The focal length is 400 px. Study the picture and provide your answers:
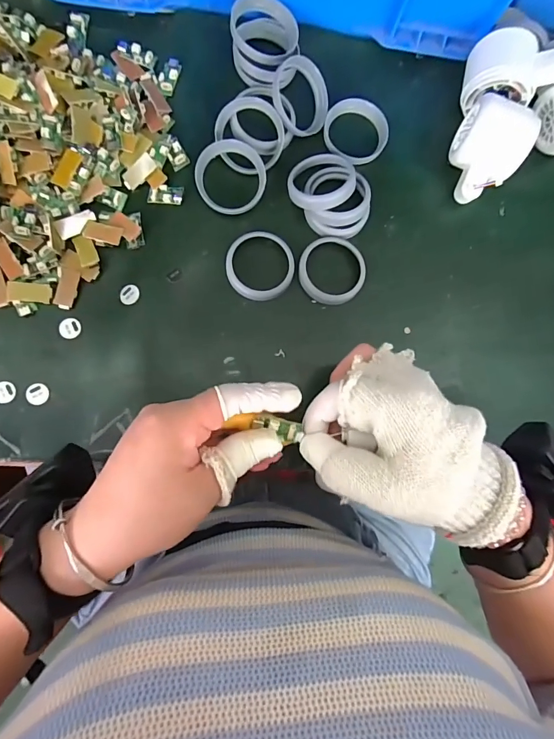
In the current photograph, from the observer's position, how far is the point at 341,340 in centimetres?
35.1

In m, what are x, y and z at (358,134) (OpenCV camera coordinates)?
(0.078, -0.225, 0.384)

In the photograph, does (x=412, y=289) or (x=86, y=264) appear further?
(x=412, y=289)

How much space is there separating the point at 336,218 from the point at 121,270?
0.617ft

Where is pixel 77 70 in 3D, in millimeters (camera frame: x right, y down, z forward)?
(-171, -257, 345)

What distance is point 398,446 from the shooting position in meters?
0.23

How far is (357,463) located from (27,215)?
0.32m

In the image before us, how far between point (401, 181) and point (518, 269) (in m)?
0.14

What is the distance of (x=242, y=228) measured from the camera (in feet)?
1.15

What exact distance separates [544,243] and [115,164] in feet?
1.32

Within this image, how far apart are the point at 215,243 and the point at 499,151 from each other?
258 millimetres

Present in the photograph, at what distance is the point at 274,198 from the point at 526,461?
0.28 meters

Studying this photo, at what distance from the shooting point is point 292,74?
0.37 m

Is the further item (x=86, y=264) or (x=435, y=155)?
(x=435, y=155)

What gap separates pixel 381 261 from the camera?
14.25 inches

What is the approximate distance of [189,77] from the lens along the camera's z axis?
0.36m

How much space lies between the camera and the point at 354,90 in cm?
37.8

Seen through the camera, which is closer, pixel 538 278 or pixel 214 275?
pixel 214 275

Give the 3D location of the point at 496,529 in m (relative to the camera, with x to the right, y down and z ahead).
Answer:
(0.124, 0.091, 0.227)

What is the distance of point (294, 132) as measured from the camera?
0.36m

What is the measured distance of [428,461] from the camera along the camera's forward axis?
0.728 feet
